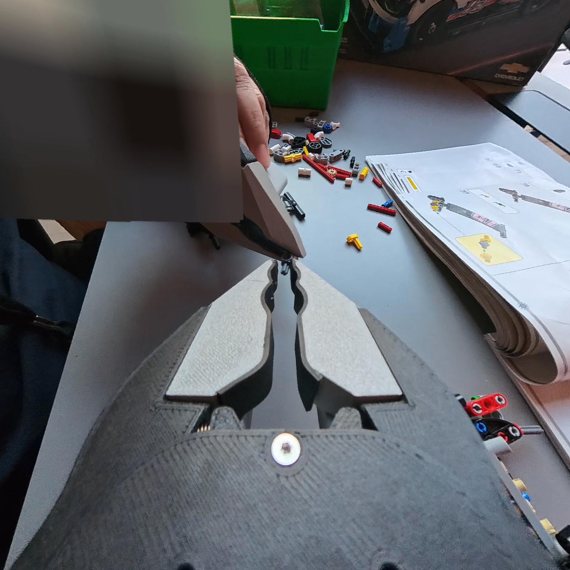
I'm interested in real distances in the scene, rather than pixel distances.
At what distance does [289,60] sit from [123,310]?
0.39m

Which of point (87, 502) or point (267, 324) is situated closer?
point (87, 502)

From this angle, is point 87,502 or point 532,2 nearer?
point 87,502

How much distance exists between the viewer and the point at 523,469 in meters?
0.15

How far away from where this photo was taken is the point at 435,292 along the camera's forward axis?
0.701ft

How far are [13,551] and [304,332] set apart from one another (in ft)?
0.66

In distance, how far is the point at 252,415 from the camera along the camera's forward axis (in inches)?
6.42

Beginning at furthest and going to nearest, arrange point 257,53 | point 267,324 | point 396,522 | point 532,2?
1. point 532,2
2. point 257,53
3. point 267,324
4. point 396,522

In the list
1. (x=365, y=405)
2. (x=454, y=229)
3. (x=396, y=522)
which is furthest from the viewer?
(x=454, y=229)

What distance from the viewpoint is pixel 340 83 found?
0.45m

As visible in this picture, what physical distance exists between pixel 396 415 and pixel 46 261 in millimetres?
345

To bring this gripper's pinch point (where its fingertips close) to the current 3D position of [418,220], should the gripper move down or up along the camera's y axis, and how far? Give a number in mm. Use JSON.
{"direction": "up", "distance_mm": 50}

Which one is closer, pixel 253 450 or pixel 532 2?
pixel 253 450

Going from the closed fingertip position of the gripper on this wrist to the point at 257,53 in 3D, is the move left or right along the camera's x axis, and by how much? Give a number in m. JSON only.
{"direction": "left", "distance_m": 0.038}

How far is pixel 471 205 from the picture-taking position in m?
0.25

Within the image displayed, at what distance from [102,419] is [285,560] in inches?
2.01

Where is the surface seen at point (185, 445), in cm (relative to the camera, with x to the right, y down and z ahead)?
(-2.1, 3.4, 5.0)

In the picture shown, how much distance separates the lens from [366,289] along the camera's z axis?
0.21 m

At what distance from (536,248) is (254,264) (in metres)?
0.24

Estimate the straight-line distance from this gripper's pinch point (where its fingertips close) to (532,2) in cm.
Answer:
60.7

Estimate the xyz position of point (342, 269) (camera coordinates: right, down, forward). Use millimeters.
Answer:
(55, -15, 227)

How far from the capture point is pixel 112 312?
203 millimetres

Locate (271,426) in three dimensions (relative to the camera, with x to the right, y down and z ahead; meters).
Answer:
(-0.009, 0.094, 0.159)

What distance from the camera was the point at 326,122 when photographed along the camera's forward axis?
0.37 metres

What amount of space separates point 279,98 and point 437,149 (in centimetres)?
25.3

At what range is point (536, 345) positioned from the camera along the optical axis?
0.521ft

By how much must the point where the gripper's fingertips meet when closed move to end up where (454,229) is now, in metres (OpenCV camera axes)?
(0.160, -0.038, 0.072)
